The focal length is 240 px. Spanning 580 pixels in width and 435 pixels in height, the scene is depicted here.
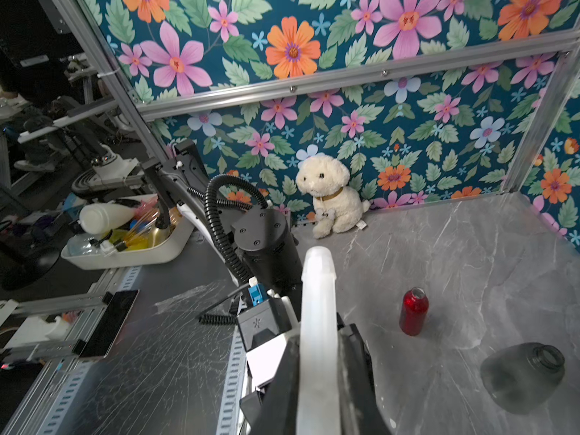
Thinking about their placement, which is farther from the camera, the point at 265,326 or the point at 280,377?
the point at 265,326

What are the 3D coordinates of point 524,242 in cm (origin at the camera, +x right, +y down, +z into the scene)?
(60.9, 6.1, 58.2)

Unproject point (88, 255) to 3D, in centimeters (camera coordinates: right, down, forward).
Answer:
(-59.0, 10.3, 78.0)

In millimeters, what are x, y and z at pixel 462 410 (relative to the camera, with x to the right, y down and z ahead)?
(305, 319, 412)

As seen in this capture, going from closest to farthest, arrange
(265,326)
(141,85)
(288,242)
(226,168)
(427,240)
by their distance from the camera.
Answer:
(265,326) < (288,242) < (141,85) < (427,240) < (226,168)

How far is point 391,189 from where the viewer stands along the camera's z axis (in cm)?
76.3

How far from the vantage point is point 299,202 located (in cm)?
80.9

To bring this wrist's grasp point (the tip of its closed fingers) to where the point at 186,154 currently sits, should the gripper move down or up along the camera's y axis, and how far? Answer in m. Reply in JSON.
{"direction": "up", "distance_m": 0.149}

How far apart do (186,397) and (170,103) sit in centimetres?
60.3

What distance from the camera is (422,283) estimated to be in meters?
0.576

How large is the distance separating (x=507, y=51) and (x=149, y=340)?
1033 millimetres

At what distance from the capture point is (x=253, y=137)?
0.669 meters

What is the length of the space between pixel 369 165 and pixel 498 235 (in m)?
0.387

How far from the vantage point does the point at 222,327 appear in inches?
24.19

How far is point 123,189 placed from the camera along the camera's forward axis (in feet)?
3.895

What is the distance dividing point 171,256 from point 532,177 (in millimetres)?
1096

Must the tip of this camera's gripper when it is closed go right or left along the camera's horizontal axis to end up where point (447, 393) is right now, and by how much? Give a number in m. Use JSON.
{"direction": "right", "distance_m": 0.282}

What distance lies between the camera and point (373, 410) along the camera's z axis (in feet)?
0.195

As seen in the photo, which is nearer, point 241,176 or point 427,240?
point 427,240

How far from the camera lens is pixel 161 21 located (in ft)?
1.661

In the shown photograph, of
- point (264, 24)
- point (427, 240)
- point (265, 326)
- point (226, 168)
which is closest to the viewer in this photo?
point (265, 326)

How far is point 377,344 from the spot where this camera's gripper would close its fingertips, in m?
0.498

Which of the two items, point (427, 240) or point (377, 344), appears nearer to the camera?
point (377, 344)

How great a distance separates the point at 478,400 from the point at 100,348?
0.827 meters

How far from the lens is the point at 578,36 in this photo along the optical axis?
454mm

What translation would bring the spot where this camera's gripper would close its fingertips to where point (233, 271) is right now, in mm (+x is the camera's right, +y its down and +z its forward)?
(-66, 3, 161)

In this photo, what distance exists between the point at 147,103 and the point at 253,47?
28.6cm
